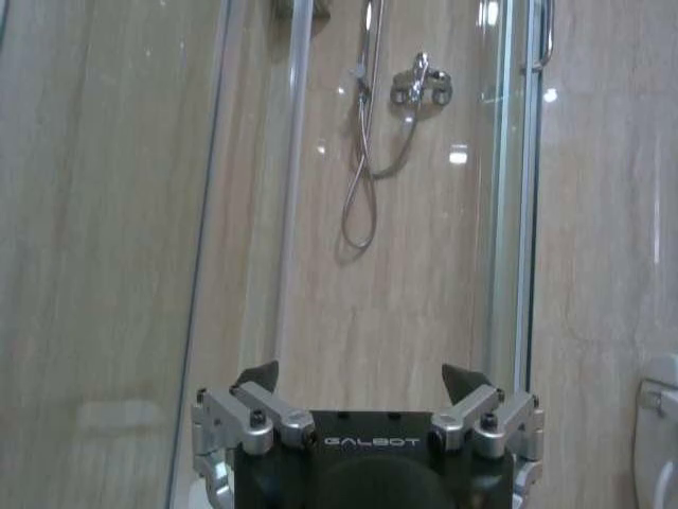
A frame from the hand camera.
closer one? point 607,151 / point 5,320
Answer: Looks like point 5,320.
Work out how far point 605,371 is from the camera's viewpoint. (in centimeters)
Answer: The camera is 101.1 centimetres from point 605,371.
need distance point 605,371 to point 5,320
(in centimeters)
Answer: Somewhere around 132.5 centimetres.
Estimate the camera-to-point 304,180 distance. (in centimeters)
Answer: That's 123.7 centimetres.
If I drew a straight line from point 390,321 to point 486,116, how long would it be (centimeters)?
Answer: It's about 60.7 centimetres.
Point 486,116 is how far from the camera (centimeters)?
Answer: Roughly 115.4 centimetres from the viewpoint.
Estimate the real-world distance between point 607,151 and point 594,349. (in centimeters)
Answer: approx 46.6 centimetres
